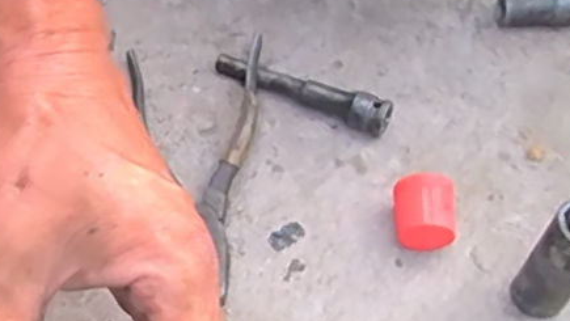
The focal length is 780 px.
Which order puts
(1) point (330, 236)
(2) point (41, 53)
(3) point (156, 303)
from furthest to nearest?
(1) point (330, 236)
(2) point (41, 53)
(3) point (156, 303)

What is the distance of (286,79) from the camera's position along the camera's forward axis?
0.52m

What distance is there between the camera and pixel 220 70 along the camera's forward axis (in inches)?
21.01

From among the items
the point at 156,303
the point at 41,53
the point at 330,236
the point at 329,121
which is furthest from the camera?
the point at 329,121

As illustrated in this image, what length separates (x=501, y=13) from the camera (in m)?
0.57

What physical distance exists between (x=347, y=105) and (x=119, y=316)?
19.7 centimetres

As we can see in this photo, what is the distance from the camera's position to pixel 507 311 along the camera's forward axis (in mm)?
444

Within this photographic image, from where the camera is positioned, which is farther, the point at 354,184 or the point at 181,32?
the point at 181,32

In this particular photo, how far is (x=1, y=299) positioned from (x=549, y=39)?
46.0cm

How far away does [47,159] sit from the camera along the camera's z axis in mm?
234

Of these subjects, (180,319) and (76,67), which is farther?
(76,67)

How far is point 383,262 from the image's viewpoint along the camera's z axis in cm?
45.6

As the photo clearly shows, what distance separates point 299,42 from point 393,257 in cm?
17.8

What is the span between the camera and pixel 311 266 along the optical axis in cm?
45.2

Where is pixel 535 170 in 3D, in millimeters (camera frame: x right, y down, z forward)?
(157, 7, 501)

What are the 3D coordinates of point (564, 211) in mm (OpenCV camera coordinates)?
(137, 25, 392)

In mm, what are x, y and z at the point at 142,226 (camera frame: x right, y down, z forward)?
(-42, 19, 229)

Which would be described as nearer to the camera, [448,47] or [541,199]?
[541,199]

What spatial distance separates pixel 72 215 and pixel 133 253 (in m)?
0.02

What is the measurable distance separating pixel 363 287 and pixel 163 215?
235mm

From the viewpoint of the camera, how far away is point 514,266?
457mm

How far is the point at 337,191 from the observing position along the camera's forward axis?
0.48 metres

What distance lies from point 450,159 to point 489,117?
0.158 ft
